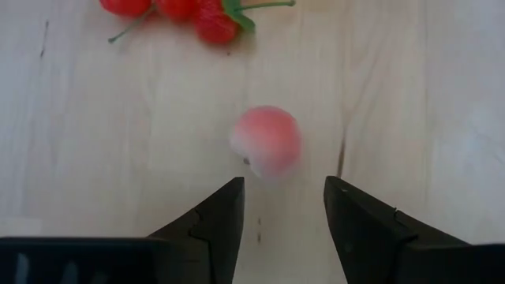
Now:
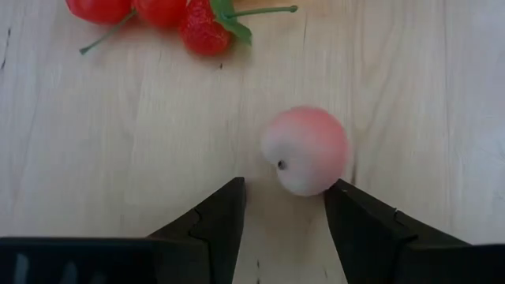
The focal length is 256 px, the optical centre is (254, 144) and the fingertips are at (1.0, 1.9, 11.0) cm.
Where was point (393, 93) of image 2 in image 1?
[377, 82]
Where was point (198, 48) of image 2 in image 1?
[209, 38]
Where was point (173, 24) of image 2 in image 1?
[187, 16]
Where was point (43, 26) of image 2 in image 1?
[77, 19]
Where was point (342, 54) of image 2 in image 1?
[334, 44]
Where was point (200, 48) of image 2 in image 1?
[211, 38]
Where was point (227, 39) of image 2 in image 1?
[234, 30]
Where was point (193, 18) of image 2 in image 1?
[205, 11]
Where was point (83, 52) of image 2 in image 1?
[111, 41]
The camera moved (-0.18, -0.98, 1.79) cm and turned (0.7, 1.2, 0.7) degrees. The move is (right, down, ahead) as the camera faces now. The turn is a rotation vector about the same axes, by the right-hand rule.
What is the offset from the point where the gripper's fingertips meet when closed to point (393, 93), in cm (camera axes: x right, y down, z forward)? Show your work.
Match in image 1: (377, 82)
Lens distortion: small
With the camera's turn undone = (377, 82) rotated by (-0.7, -1.2, -0.7) degrees = (369, 84)
Parallax in x = 369 − 393 = -24 px
Pixels from centre = 369 − 254 = 115 px
Depth = (focal length × move right − pixels from centre × move ahead) / parallax = (256 × (-0.18) − 115 × 1.79) / (-24) = (-46.08 − 205.85) / (-24) = -251.93 / (-24) = 10.5 cm
Right of the camera = (x − centre x) × depth / focal length = (393 − 254) × 10.5 / 256 = 5.7 cm
Down from the camera = (y − centre y) × depth / focal length = (93 − 144) × 10.5 / 256 = -2.1 cm
From the fingertips = (right, down, depth) − fingertips = (5.7, -2.1, 10.5) − (1.0, 1.9, 11.0) = (4.7, -4.0, -0.5) cm
Would closing now pinch that exact spot? no
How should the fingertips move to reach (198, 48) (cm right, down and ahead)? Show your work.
Match in image 1: (209, 38)
Lens distortion: small
With the camera's turn undone = (209, 38) rotated by (-0.7, -1.2, -0.7) degrees = (202, 42)
Parallax in y = 42 − 48 = -6 px, too small to triangulate
Depth by eye ≈ 10.6 cm
Right of the camera = (x − centre x) × depth / focal length = (198 − 254) × 10.6 / 256 = -2.3 cm
Down from the camera = (y − centre y) × depth / focal length = (48 − 144) × 10.6 / 256 = -4.0 cm
From the fingertips = (right, down, depth) − fingertips = (-2.3, -4.0, 10.6) − (1.0, 1.9, 11.0) = (-3.3, -5.9, -0.4) cm
Would closing now pinch that exact spot? no
